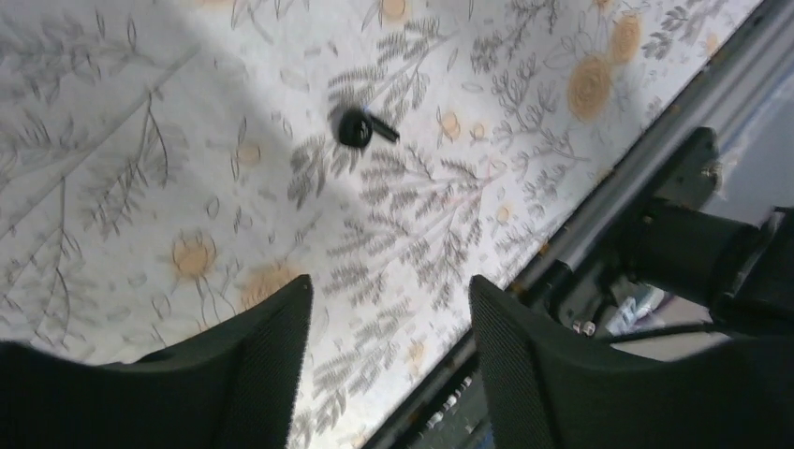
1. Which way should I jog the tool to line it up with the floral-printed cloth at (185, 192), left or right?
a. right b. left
b.
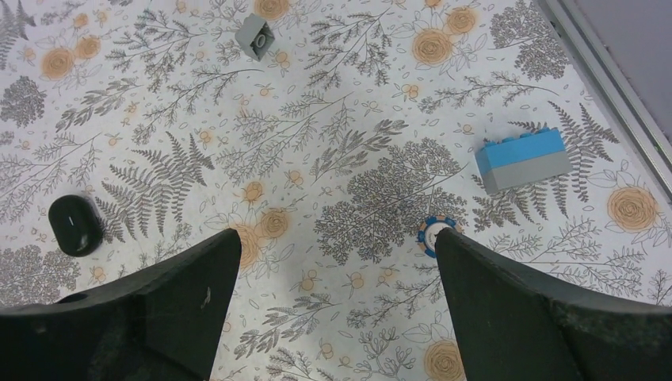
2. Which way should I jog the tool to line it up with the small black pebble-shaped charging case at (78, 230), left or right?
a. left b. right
a.
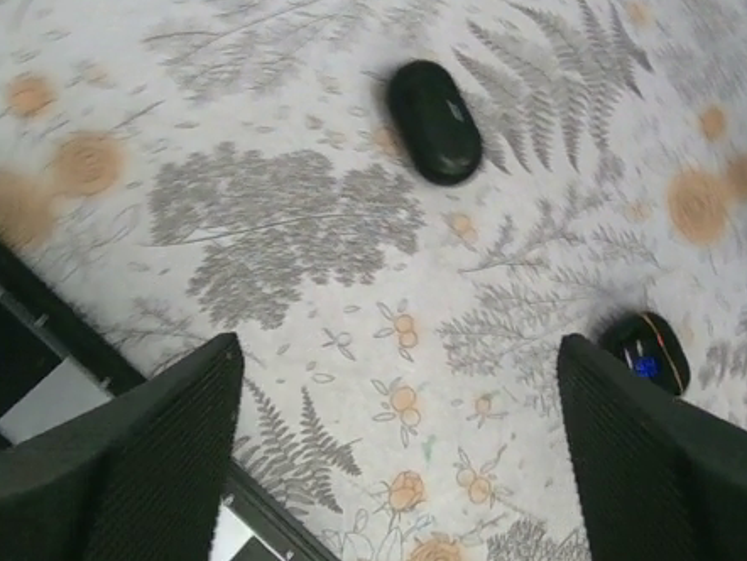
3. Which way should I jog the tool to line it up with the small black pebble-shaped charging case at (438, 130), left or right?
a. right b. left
a.
